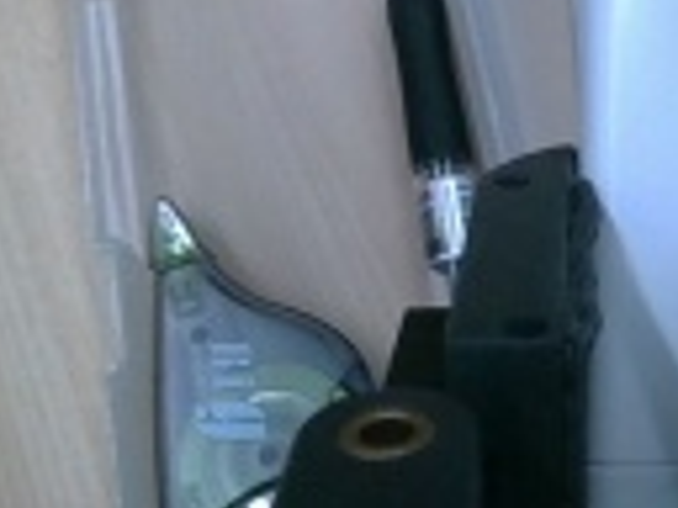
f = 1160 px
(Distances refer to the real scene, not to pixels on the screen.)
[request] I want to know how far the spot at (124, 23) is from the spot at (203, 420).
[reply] Approximately 0.083 metres.
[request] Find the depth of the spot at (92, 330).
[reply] The spot at (92, 330) sits about 0.227 metres away.
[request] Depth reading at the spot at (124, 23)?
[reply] About 0.244 metres from the camera.
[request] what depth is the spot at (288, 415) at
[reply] 0.213 metres, roughly.
